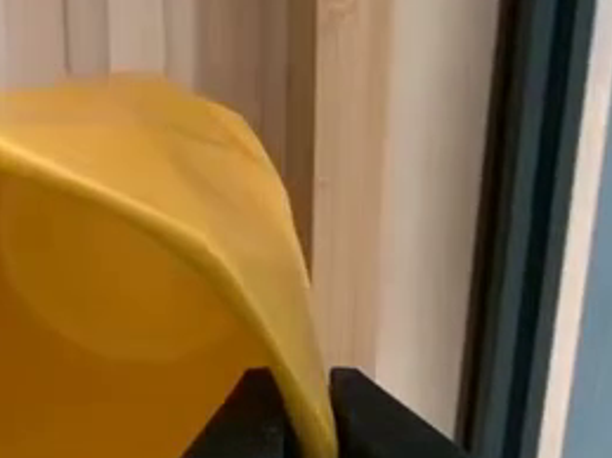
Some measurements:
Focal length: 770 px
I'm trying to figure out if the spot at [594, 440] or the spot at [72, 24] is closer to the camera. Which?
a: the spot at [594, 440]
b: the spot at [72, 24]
b
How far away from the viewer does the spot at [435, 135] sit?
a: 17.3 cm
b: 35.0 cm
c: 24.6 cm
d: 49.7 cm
c
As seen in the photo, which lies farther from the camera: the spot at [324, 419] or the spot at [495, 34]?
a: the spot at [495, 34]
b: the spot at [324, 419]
a
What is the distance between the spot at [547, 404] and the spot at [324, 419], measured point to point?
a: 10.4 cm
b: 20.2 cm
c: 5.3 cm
b
